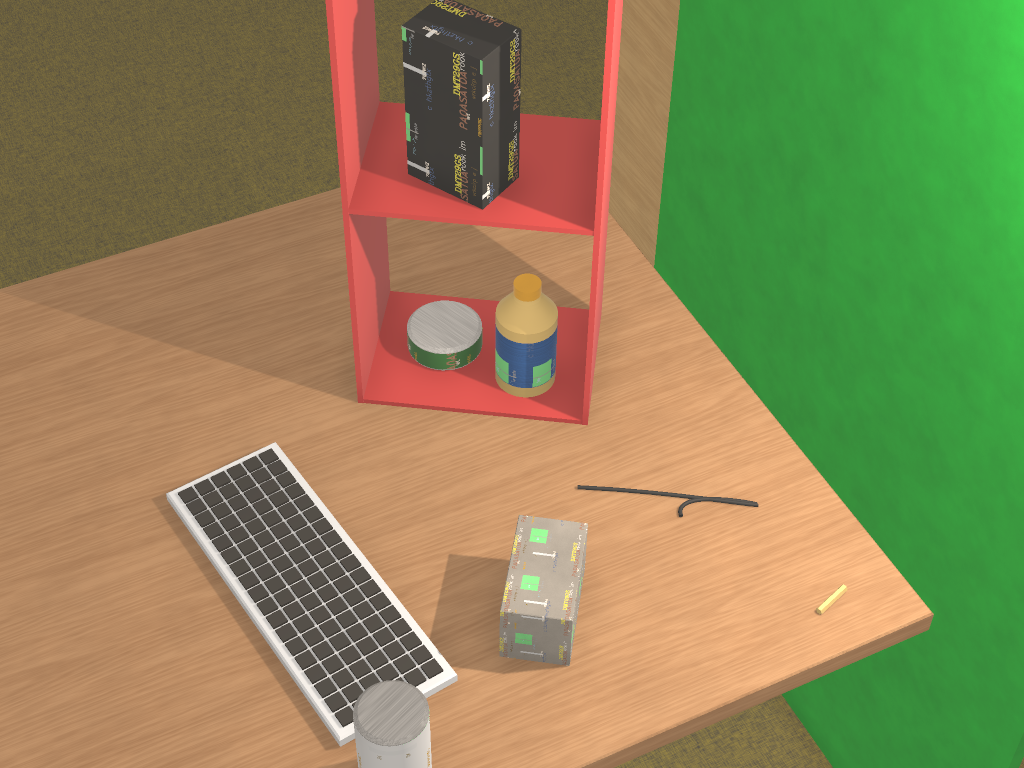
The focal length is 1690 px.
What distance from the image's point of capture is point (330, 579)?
5.535 feet

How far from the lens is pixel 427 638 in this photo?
5.385 ft

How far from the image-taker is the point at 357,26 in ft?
5.33

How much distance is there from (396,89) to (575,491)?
2039mm

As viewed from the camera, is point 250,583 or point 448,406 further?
point 448,406

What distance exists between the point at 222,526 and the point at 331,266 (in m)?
0.42

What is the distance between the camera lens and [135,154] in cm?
349.5

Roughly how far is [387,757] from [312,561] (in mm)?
300

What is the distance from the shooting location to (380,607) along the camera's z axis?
1662 mm

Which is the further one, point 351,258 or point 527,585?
point 351,258

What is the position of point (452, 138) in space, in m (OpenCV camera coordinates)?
(-0.058, -0.237, 1.631)

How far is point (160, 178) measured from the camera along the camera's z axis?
3443 mm

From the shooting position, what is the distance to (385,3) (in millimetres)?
3882

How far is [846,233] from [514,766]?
796 millimetres

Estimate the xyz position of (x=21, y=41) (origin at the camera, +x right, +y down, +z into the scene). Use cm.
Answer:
(-109.3, -76.4, 376.3)

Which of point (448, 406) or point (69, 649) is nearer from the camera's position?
point (69, 649)

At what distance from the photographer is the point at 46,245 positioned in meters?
3.30

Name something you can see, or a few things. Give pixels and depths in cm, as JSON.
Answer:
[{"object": "keyboard", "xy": [306, 586], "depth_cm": 167.9}, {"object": "box", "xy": [462, 100], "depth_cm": 158.9}]
